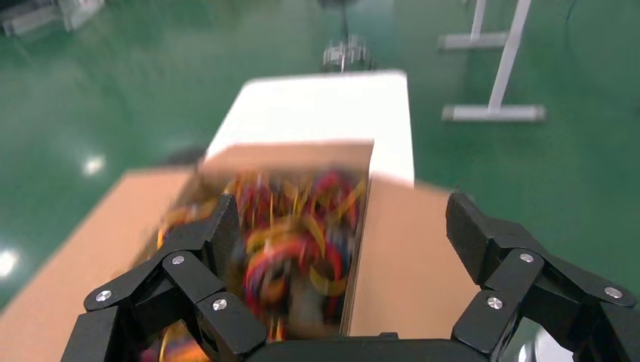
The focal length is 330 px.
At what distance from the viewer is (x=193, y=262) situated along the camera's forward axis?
0.104 m

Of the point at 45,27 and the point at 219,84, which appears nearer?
the point at 219,84

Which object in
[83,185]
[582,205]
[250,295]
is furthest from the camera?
[83,185]

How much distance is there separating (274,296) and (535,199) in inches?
51.58

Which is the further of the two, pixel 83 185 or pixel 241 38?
pixel 241 38

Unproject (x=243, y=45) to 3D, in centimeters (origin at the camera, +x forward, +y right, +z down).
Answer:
(243.7, -57.5, -104.0)

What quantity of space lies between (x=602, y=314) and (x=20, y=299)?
20.27 inches

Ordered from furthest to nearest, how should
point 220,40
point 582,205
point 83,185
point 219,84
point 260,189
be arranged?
1. point 220,40
2. point 219,84
3. point 83,185
4. point 582,205
5. point 260,189

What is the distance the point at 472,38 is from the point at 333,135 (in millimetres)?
1823

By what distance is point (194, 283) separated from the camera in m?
0.095

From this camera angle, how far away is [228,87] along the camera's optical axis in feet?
6.847

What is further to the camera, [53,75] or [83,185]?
[53,75]

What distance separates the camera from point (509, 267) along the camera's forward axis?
0.098m

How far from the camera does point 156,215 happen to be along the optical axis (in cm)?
42.7

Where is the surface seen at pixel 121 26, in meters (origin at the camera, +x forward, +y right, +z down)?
(2.809, -1.716, -1.376)

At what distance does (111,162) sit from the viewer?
169.3cm

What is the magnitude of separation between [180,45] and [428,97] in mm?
1901

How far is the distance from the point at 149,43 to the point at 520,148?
2.671 m

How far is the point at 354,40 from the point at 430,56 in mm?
555

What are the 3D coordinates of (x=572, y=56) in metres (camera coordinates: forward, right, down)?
(1.939, 1.501, -0.765)

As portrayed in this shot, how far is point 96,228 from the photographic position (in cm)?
43.6

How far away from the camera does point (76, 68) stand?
2367mm

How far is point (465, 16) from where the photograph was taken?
2419 mm
